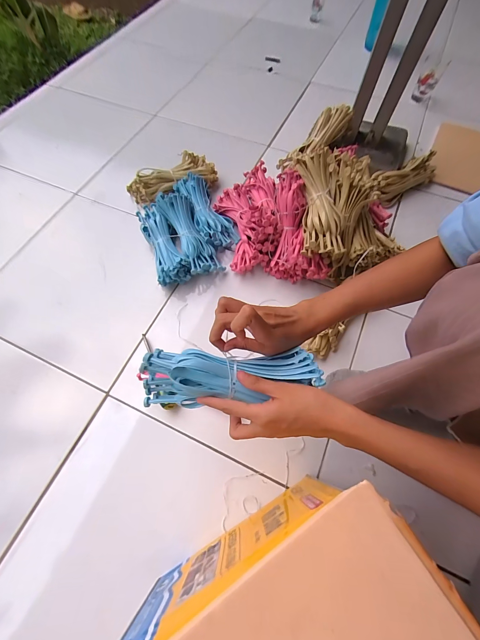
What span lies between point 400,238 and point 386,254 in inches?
8.15

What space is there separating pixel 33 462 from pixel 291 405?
86.88 inches

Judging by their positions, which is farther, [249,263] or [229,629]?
[249,263]

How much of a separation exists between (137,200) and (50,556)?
72.8cm

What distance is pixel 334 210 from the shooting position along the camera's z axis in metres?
0.502

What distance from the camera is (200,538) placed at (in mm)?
424

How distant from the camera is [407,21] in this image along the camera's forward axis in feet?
1.723

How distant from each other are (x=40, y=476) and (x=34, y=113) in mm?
2003

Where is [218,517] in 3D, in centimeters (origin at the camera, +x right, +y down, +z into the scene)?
(-3.4, 31.2, 43.3)

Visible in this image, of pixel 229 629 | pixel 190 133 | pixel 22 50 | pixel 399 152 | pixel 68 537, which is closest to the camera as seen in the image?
pixel 229 629

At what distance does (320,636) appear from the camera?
20.2 centimetres

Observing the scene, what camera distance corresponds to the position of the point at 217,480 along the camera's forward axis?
1.502ft

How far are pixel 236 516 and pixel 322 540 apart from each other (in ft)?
0.841

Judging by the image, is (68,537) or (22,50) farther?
(22,50)

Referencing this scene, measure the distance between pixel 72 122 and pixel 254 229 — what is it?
110.2 centimetres

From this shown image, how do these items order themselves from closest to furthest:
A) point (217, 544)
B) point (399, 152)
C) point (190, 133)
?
point (217, 544) → point (399, 152) → point (190, 133)

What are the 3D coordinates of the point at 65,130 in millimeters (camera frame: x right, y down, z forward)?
(-748, -815, 1177)

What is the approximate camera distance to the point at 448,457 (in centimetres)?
23.3

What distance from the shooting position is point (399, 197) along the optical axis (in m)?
0.686

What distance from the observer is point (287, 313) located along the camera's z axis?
0.336 meters

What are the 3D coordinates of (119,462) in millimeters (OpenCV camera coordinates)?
(-213, 254, 487)

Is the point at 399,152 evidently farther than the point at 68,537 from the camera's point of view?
Yes

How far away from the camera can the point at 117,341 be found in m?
0.910
